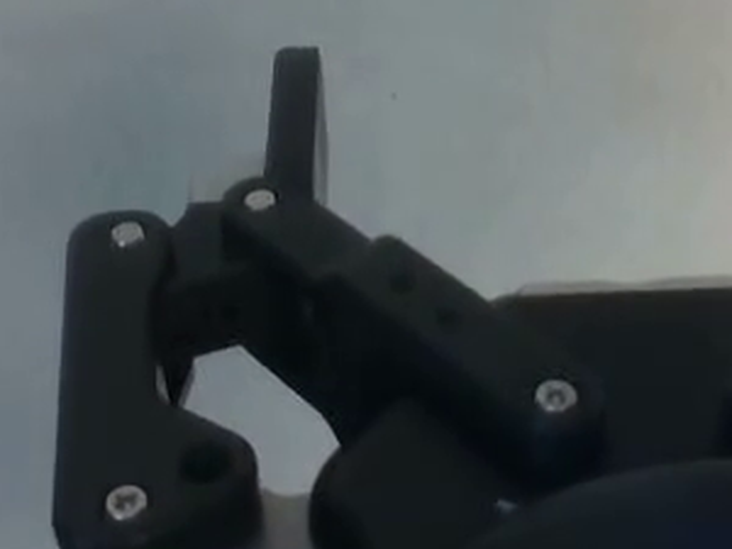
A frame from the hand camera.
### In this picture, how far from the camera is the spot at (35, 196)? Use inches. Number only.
15.1

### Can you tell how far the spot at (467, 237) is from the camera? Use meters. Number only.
0.389

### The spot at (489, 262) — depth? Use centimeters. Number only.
39.4

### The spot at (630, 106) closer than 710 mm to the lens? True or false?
true

